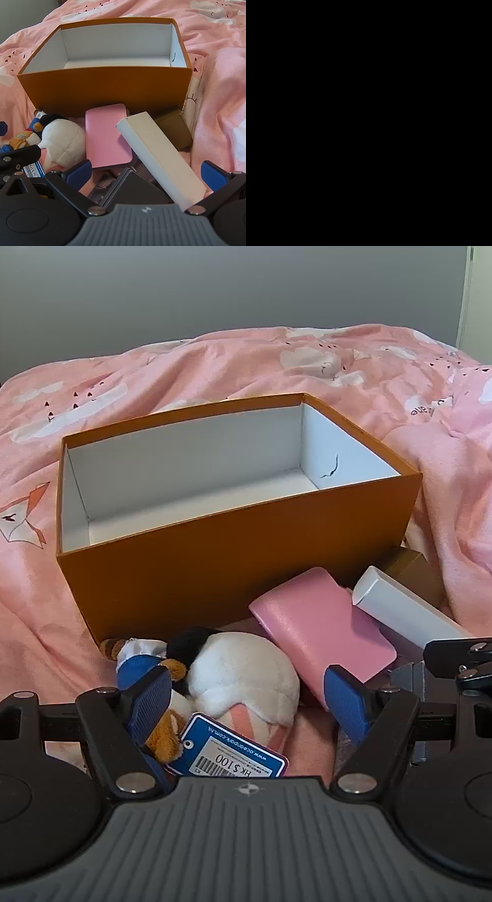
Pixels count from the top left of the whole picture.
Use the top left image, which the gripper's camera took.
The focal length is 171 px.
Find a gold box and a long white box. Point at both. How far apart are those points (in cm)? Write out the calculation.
Gold box: pixel (174, 126), depth: about 26.7 cm
Long white box: pixel (161, 156), depth: about 21.5 cm
Offset in the image plane: about 4.4 cm
Depth offset = 26.7 - 21.5 = 5.2 cm
Straight-line distance = sqrt(offset in the image plane^2 + depth offset^2) = sqrt(4.4^2 + 5.2^2) = 6.8 cm
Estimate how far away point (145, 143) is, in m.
0.211
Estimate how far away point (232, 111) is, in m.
0.270
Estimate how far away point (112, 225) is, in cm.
4.8
